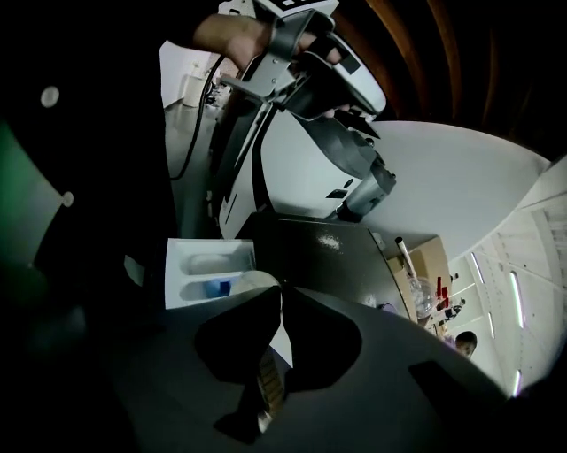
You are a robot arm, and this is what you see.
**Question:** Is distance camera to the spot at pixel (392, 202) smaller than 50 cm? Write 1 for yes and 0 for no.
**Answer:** 0

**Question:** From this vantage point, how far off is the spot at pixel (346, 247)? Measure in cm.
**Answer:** Its depth is about 35.2 cm.

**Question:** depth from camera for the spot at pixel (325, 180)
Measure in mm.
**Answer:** Roughly 437 mm.

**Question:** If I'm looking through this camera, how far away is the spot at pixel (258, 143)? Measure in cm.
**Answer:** Somewhere near 47.2 cm.

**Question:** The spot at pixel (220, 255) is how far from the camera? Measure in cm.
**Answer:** Somewhere near 24.7 cm.

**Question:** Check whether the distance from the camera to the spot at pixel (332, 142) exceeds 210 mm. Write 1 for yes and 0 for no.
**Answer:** 1

